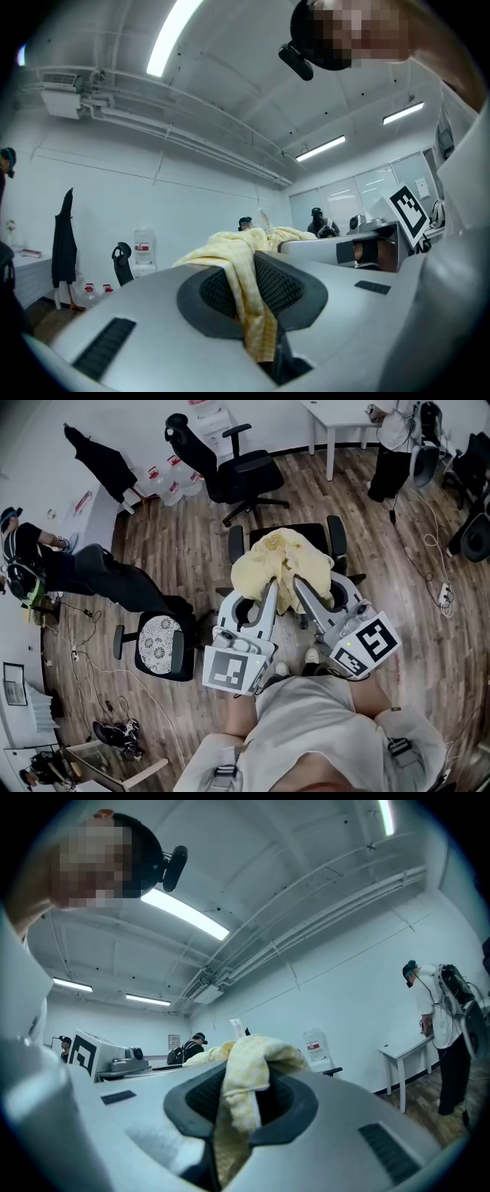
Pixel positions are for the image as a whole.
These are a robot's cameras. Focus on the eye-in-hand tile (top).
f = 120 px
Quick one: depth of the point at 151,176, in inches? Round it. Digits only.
58
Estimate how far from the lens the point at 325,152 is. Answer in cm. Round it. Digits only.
299
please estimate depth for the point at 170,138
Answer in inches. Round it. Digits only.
59
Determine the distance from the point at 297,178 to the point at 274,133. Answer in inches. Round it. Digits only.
66
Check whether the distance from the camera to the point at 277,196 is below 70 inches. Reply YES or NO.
NO.
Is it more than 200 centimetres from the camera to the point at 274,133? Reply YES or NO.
YES.
